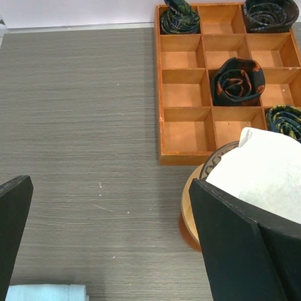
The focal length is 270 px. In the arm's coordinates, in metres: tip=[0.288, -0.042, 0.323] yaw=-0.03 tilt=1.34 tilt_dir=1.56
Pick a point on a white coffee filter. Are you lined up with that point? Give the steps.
White coffee filter: pixel (274, 179)
Going straight down, the gripper lands at: (122, 252)
Offset right in the picture: about 0.140 m
Offset up in the picture: about 0.034 m
Picture right, in the arm's axes = (cos(yaw), sin(yaw)) = (cos(-0.03), sin(-0.03)) = (1.000, -0.030)
Picture up, in the arm's axes = (-sin(yaw), cos(yaw)) = (0.030, 1.000)
Move = offset right * picture right + offset up * picture up = 0.140 * (1.000, -0.030) + 0.034 * (0.030, 1.000) = (0.141, 0.030) m
Target = tip + move = (0.288, -0.042) + (0.141, 0.030) = (0.429, -0.012) m
Length of the move = sqrt(0.141^2 + 0.030^2) = 0.144 m
Lined up (within 0.02 m)? 0.144 >= 0.02, so no
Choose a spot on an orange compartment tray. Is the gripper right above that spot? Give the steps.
Orange compartment tray: pixel (180, 94)
Going straight down, the gripper lands at: (122, 252)
Offset right in the picture: about 0.116 m
Offset up in the picture: about 0.287 m
Picture right, in the arm's axes = (cos(yaw), sin(yaw)) = (cos(-0.03), sin(-0.03)) = (1.000, -0.030)
Picture up, in the arm's axes = (-sin(yaw), cos(yaw)) = (0.030, 1.000)
Move = offset right * picture right + offset up * picture up = 0.116 * (1.000, -0.030) + 0.287 * (0.030, 1.000) = (0.125, 0.284) m
Target = tip + move = (0.288, -0.042) + (0.125, 0.284) = (0.413, 0.242) m
Length of the move = sqrt(0.125^2 + 0.284^2) = 0.310 m
Lined up (within 0.02 m)? 0.310 >= 0.02, so no
